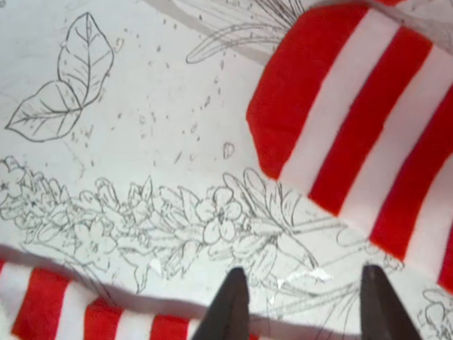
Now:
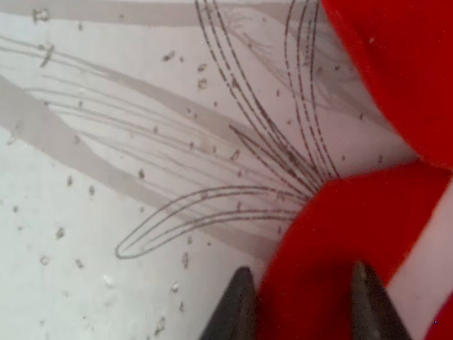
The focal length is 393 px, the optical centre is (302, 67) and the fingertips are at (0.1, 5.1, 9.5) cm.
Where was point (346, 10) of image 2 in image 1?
out of view
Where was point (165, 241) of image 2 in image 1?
[211, 54]
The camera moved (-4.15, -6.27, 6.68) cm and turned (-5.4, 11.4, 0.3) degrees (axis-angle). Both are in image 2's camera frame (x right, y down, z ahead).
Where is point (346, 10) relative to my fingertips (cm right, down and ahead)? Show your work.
In image 1: out of view, so can't triangulate
Estimated depth ≈ 9.4 cm
Right of the camera = (x - centre x) * depth / focal length = (346 - 302) * 9.4 / 393 = 1.1 cm
Down from the camera = (y - centre y) * depth / focal length = (10 - 67) * 9.4 / 393 = -1.4 cm
Offset = (right, down, depth) - fingertips = (1.1, -1.4, 9.4) - (0.1, 5.1, 9.5) = (1.0, -6.5, -0.1) cm
Is that point where the fingertips would close? no
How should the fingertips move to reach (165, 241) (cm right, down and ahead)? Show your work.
In image 1: (211, 54)
Lens distortion: small
Corrected for the turn = (211, 54) rotated by (5.4, -11.4, -0.3) degrees = (122, 15)
Shift in y = 15 - 241 = -226 px
Pixels from centre = 15 - 67 = -52 px
Depth = (focal length * move down - pixels from centre * move ahead) / shift = (393 * (-6.27) - (-52) * 6.68) / (-226) = (-2464.11 - (-347.36)) / (-226) = -2116.75 / (-226) = 9.4 cm
Right of the camera ≈ -3.3 cm
Down from the camera ≈ 3.9 cm
Offset = (right, down, depth) - fingertips = (-3.3, 3.9, 9.4) - (0.1, 5.1, 9.5) = (-3.4, -1.2, -0.1) cm
Is that point where the fingertips would close? maybe
